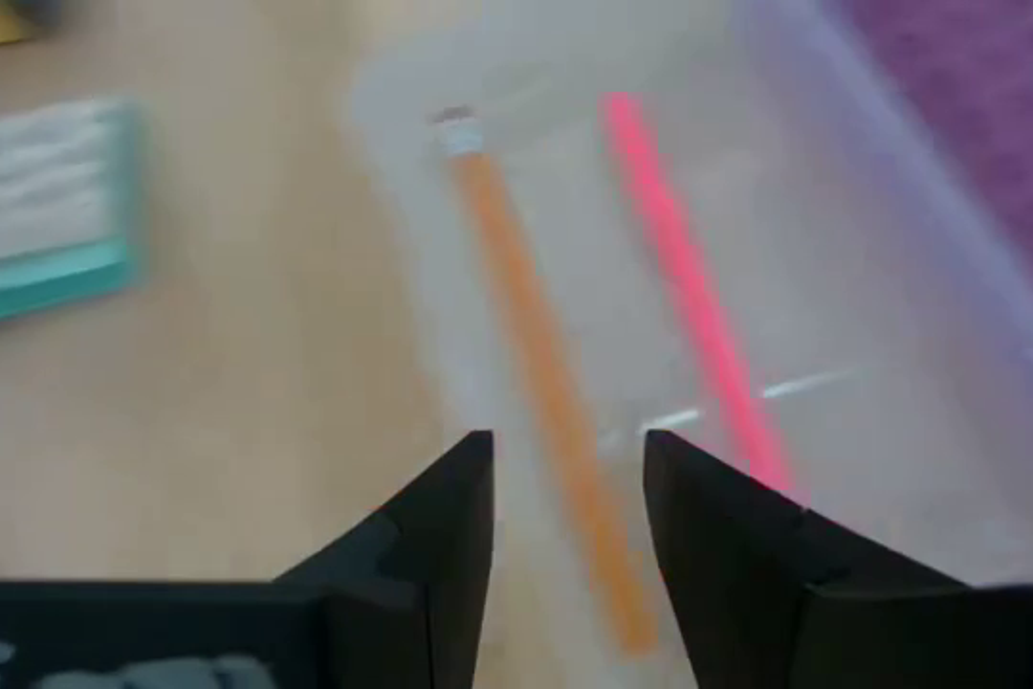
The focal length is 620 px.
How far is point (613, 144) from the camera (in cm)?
20.8
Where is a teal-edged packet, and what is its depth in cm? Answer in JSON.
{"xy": [48, 274], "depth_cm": 21.3}
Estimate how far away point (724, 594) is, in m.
0.075
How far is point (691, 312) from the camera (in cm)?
18.9
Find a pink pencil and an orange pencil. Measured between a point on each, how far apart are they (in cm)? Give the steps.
Pink pencil: pixel (664, 217), depth ≈ 19.9 cm
Orange pencil: pixel (563, 418), depth ≈ 18.7 cm
Offset across the image ≈ 7.1 cm
Depth offset = 19.9 - 18.7 = 1.2 cm
Distance = √(offset across the image² + depth offset²) = √(7.1² + 1.2²) = 7.2 cm
